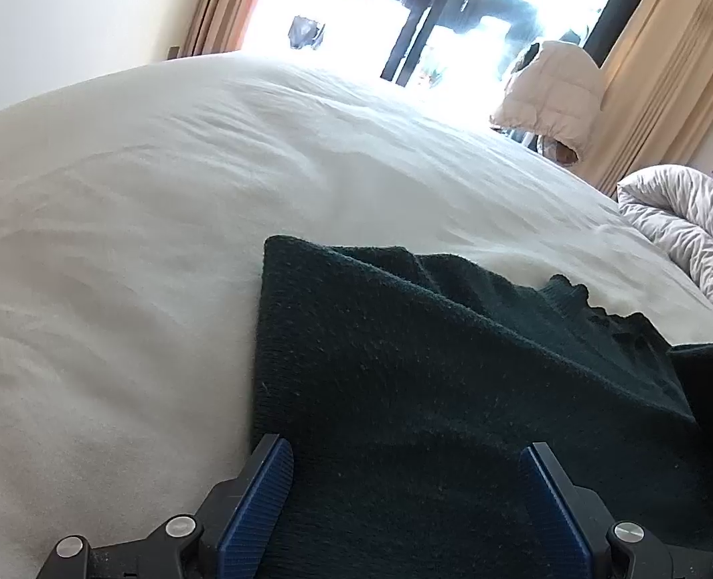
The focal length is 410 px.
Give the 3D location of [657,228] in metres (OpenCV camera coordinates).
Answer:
(0.882, -0.214, 0.990)

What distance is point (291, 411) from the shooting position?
0.119 m

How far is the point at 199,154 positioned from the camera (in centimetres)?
24.0

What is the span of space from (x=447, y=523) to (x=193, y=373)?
0.287 ft

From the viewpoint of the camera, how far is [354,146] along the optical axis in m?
0.371

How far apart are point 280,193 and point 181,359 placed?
13.8 centimetres

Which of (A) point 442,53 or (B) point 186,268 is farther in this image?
(A) point 442,53

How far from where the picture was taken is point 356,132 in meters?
0.419

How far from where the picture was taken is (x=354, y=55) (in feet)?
9.172

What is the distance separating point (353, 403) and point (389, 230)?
147mm

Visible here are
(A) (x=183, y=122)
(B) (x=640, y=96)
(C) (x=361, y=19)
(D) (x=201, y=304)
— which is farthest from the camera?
(C) (x=361, y=19)

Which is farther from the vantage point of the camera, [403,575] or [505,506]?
[505,506]

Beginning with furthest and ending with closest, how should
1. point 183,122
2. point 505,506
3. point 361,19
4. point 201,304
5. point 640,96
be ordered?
point 361,19 → point 640,96 → point 183,122 → point 201,304 → point 505,506

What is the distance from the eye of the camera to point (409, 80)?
2007 millimetres

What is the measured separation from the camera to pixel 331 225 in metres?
0.227

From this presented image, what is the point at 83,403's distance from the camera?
9.5 centimetres

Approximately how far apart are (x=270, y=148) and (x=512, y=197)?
31.7 cm

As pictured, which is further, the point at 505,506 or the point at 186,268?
the point at 186,268

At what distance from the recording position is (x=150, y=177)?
0.198m

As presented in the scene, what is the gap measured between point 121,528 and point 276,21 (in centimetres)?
340.1

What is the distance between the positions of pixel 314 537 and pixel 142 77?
43.9 centimetres

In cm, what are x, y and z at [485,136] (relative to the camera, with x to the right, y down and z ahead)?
(31.0, -39.1, 95.3)

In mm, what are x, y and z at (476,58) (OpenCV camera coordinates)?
(815, -1739, 2631)
